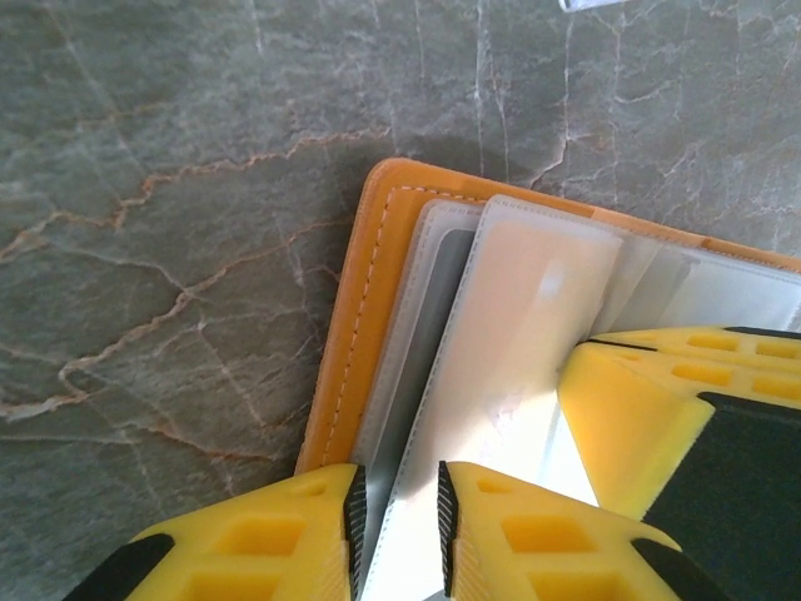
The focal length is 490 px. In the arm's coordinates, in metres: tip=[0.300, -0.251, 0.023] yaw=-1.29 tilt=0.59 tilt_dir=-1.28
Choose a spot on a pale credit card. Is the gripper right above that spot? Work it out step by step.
Pale credit card: pixel (532, 313)
Where the gripper would land: (386, 467)
Offset right in the picture ≈ 0.036 m
Offset up in the picture ≈ 0.024 m
Picture right, in the arm's axes = (cos(yaw), sin(yaw)) = (cos(-1.29), sin(-1.29)) = (0.277, -0.961)
Picture up, in the arm's axes = (-sin(yaw), cos(yaw)) = (0.961, 0.277)
Move = offset right × picture right + offset up × picture up = 0.036 × (0.277, -0.961) + 0.024 × (0.961, 0.277) = (0.033, -0.028) m
New position = tip + move = (0.300, -0.251) + (0.033, -0.028) = (0.333, -0.279) m
Length of the move = √(0.033² + (-0.028)²) = 0.043 m
Lined up (within 0.02 m)? 0.043 ≥ 0.02, so no
